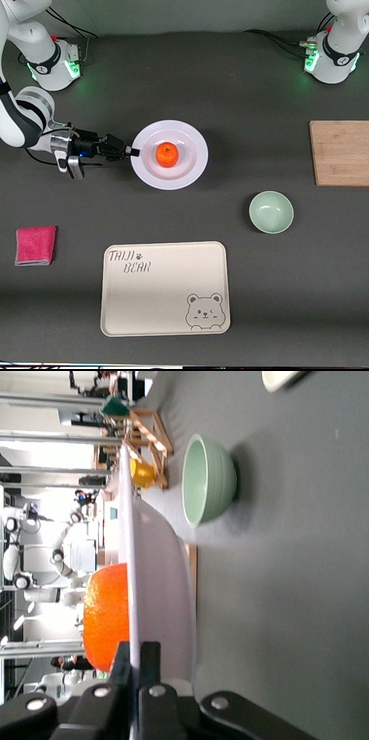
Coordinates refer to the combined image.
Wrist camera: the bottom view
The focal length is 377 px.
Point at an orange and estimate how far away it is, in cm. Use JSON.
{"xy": [106, 618], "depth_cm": 19.6}
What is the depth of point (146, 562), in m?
0.169
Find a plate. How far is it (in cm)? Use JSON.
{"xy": [164, 583], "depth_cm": 16.9}
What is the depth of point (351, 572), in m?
0.305
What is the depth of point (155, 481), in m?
1.025
